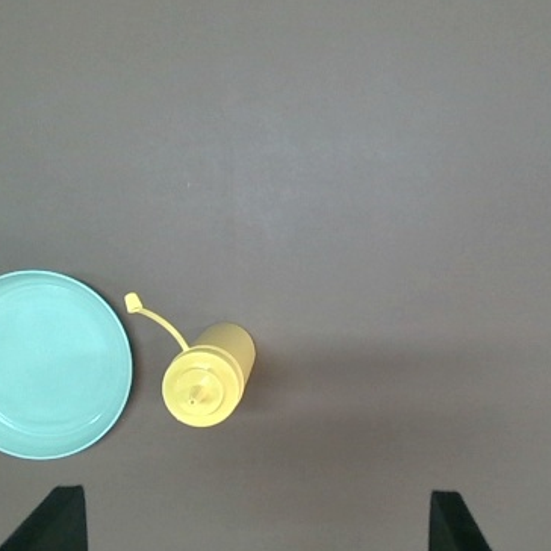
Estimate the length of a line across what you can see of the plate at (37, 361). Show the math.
Real span ≈ 19.7 cm
Opposite edges: (37, 271), (37, 457)
Span in the image = 457 − 271 = 186 px
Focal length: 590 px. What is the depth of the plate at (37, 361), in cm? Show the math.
Distance from the camera = focal length × real span ÷ span in the image = 590 × 19.7 ÷ 186 = 62.5 cm
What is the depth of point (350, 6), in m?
0.598
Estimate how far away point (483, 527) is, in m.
0.640
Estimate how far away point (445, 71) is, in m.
0.603
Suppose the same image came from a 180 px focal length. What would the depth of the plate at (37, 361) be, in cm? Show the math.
Distance from the camera = focal length × real span ÷ span in the image = 180 × 19.7 ÷ 186 = 19.1 cm
